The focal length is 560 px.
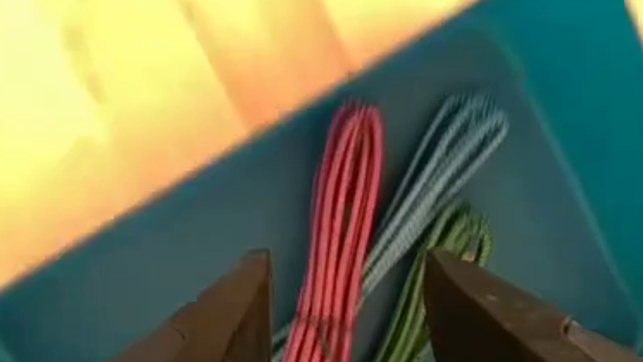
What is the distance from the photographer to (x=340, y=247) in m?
0.205

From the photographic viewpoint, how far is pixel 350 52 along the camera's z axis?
0.211 meters

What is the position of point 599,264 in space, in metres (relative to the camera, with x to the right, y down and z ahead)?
(0.116, 0.035, 0.237)

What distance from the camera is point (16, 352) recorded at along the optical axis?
0.727ft

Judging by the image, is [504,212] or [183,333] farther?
[504,212]

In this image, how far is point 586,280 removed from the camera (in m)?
0.238

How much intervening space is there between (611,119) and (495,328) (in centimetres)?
13.4

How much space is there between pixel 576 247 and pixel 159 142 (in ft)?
0.572

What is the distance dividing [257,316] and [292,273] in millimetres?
146

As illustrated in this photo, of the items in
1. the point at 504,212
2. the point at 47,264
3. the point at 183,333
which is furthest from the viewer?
the point at 504,212

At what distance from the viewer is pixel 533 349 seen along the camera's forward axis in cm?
6.8

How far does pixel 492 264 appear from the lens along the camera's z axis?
232 mm

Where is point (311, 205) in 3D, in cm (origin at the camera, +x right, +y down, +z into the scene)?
(-0.4, 0.9, 21.1)

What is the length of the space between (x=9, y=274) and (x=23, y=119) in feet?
0.202

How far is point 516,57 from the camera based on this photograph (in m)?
0.214

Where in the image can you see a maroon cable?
(324,290)

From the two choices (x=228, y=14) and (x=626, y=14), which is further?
(x=228, y=14)

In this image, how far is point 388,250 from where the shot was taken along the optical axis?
21.4cm
